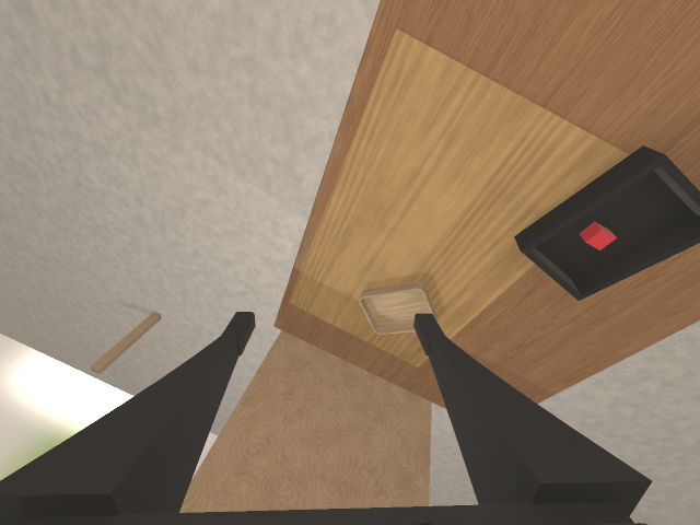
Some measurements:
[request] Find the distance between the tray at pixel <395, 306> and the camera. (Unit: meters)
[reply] The camera is 0.514 m from the tray at pixel <395, 306>.
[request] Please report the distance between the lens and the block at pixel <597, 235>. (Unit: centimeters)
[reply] Maybe 33.6 cm.
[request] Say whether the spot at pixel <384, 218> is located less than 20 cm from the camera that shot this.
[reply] no
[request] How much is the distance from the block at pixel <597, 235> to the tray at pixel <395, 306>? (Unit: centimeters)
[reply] They're about 30.1 cm apart.
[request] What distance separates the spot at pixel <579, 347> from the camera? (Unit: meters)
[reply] About 0.465 m.
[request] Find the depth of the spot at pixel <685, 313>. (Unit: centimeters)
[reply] 38.8 cm.
